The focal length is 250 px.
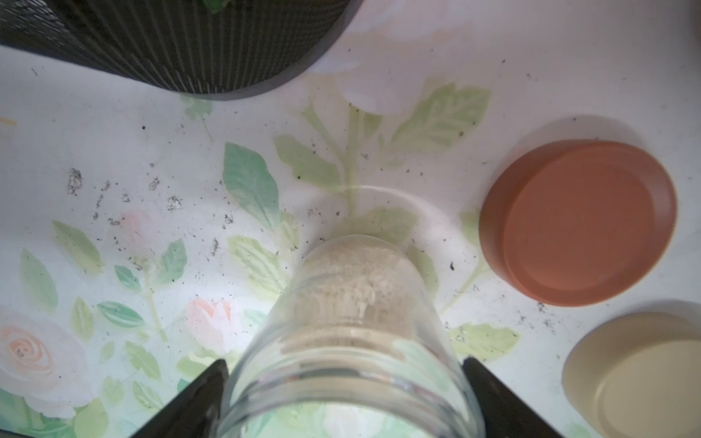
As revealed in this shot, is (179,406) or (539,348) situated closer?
(179,406)

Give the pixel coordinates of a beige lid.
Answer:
[636, 375]

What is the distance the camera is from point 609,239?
130mm

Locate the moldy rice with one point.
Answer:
(353, 272)

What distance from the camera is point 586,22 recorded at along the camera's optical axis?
0.118m

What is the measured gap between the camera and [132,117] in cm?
14.7

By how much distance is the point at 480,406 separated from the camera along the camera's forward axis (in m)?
0.080

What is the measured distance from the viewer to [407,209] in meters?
0.148

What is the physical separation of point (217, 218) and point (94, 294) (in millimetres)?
119

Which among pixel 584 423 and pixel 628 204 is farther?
pixel 584 423

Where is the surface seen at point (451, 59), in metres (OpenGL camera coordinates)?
(0.055, 0.081, -0.126)

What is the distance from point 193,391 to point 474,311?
0.157 metres

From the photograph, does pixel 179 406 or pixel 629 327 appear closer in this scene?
pixel 179 406

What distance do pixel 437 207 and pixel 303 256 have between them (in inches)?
3.48

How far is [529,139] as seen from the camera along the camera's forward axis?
0.437 ft

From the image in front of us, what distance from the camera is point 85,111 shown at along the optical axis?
0.149 m

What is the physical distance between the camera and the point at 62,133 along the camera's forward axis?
0.503 feet

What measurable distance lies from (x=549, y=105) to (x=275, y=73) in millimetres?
144

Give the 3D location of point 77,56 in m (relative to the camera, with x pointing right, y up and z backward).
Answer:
(-0.087, 0.053, -0.080)

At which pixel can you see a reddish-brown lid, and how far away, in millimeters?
[580,223], 129 millimeters
